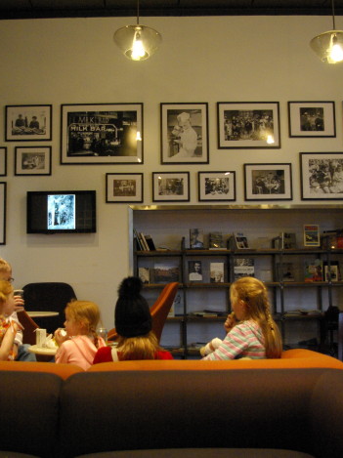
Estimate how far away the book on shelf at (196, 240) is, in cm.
609.0
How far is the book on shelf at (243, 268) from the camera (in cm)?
616.4
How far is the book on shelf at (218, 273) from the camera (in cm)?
612.1
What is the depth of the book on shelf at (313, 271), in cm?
607.0
